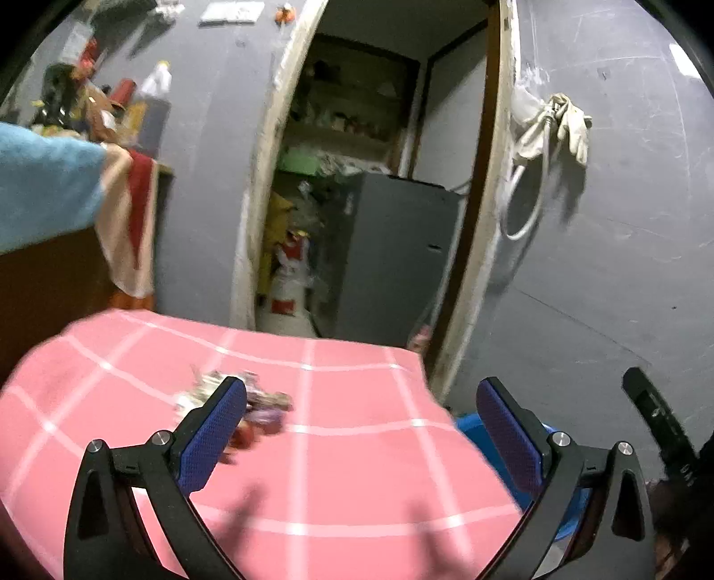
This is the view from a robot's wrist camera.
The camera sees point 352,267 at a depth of 109.4 centimeters.
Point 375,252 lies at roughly 110.2 centimeters from the camera.
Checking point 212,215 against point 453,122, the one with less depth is point 212,215.
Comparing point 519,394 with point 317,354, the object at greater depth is point 519,394.
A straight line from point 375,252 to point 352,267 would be 11.4 centimeters long.
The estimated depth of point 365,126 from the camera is 170.1 centimeters.
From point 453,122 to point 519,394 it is 140.2 centimeters.
